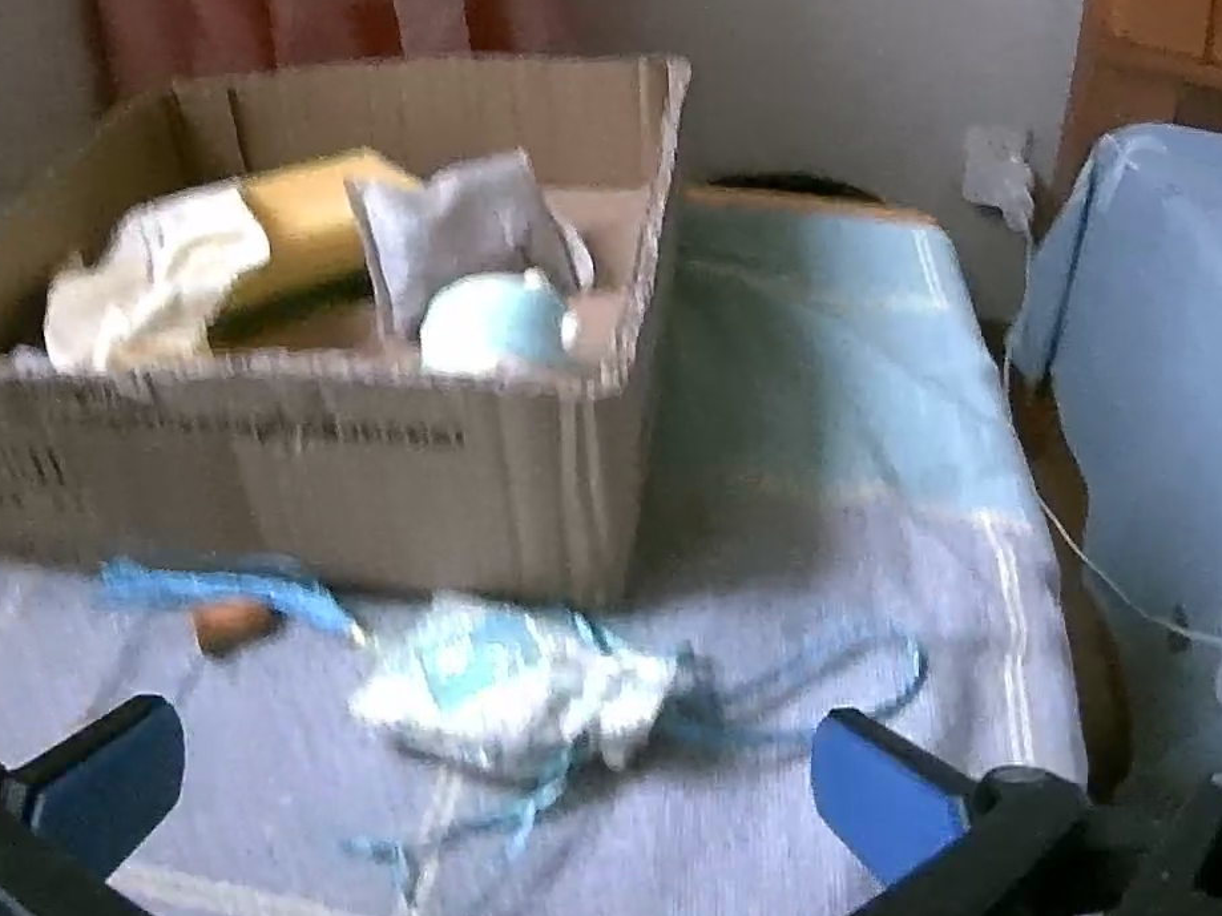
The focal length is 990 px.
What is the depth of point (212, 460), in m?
0.249
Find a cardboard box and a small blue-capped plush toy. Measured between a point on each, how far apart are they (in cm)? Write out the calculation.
Cardboard box: at (270, 450), depth ≈ 24.3 cm
Small blue-capped plush toy: at (503, 323), depth ≈ 27.1 cm
Gap in the image plane ≈ 6.8 cm
Depth gap = 27.1 - 24.3 = 2.8 cm
Distance = √(gap in the image plane² + depth gap²) = √(6.8² + 2.8²) = 7.4 cm
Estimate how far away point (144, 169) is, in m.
0.430
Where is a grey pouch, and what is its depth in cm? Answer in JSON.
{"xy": [463, 230], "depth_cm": 34.0}
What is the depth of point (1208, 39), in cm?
71.9
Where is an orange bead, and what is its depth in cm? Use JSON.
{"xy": [234, 628], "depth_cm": 26.8}
